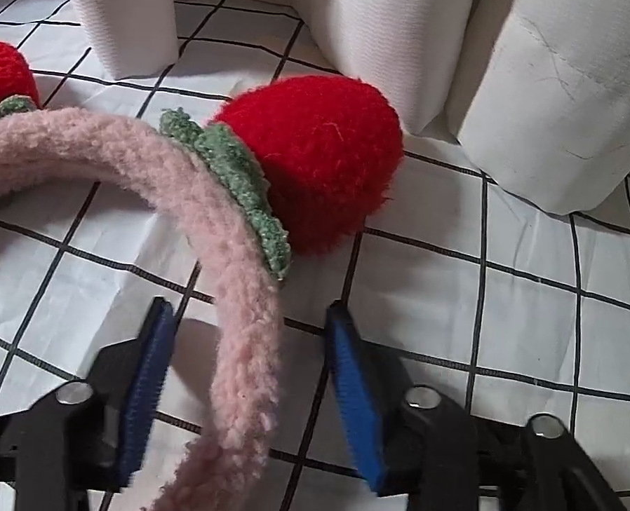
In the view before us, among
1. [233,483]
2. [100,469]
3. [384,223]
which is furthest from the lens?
[384,223]

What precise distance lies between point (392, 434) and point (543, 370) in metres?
0.09

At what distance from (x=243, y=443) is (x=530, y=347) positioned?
104 millimetres

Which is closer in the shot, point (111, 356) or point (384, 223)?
point (111, 356)

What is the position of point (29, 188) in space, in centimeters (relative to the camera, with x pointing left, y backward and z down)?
(10.4, -13.3, -2.3)

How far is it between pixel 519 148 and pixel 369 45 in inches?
2.62

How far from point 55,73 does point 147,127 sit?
97mm

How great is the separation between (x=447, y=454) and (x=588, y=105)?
4.38 inches

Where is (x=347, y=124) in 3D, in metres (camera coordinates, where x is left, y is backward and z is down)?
(-0.010, -0.122, -0.038)

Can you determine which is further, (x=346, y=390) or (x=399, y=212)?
(x=399, y=212)

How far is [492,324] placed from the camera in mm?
139

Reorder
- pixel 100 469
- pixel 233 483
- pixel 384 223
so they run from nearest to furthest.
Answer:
pixel 100 469 → pixel 233 483 → pixel 384 223

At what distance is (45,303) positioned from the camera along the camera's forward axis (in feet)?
0.38

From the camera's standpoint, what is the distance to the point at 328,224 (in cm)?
12.2

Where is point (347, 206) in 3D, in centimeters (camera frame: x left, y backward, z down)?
(-0.9, -12.1, -1.4)

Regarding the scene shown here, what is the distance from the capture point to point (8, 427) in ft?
0.21

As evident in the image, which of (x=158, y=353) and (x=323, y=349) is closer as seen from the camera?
(x=158, y=353)

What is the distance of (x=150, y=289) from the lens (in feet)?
0.41

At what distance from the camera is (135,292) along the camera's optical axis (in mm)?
123

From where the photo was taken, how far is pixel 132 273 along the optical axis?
12.6 cm

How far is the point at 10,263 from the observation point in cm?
12.0

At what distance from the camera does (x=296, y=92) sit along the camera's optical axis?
4.95 inches

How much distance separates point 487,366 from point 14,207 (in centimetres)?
17.4
